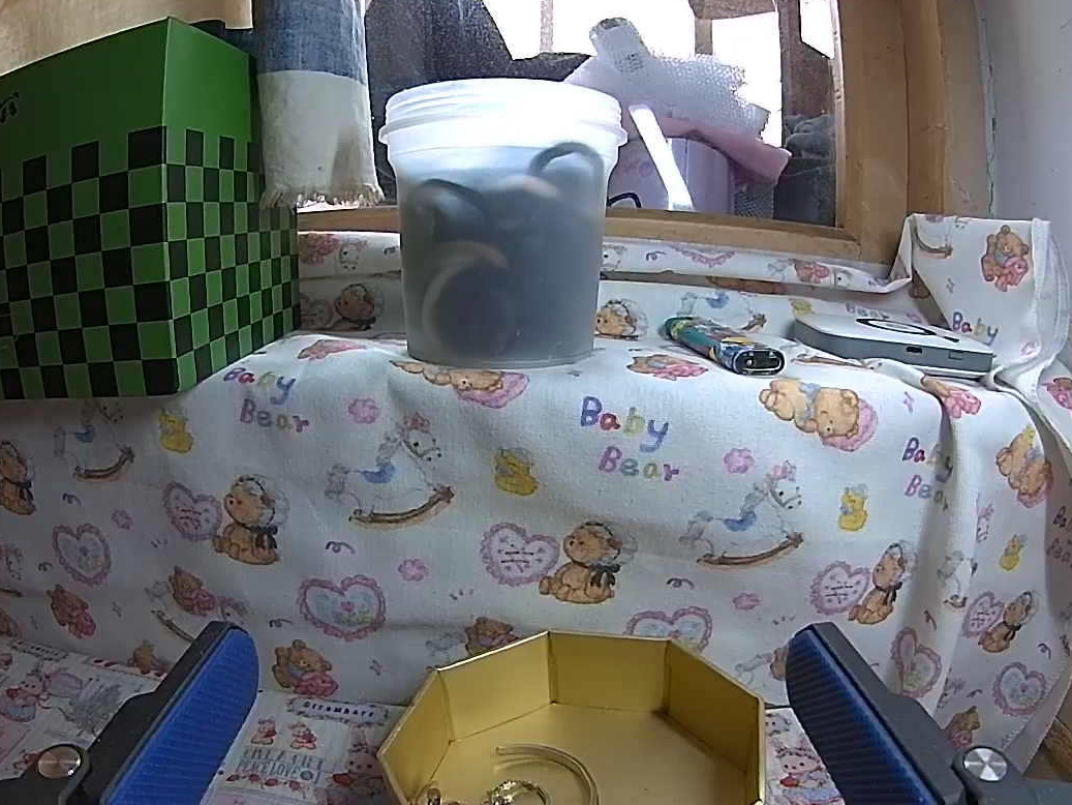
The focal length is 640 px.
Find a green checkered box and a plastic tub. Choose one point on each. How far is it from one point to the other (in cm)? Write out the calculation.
Green checkered box: at (84, 229), depth ≈ 17.3 cm
Plastic tub: at (502, 162), depth ≈ 20.3 cm
Gap in the image plane ≈ 14.7 cm
Depth gap = 20.3 − 17.3 = 3.0 cm
Straight-line distance = √(gap in the image plane² + depth gap²) = √(14.7² + 3.0²) = 15.0 cm
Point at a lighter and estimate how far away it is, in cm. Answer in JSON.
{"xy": [732, 350], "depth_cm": 23.4}
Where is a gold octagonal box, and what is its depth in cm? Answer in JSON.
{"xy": [669, 738], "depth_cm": 22.7}
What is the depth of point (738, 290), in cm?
31.1
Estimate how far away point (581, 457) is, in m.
0.22
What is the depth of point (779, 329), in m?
0.31
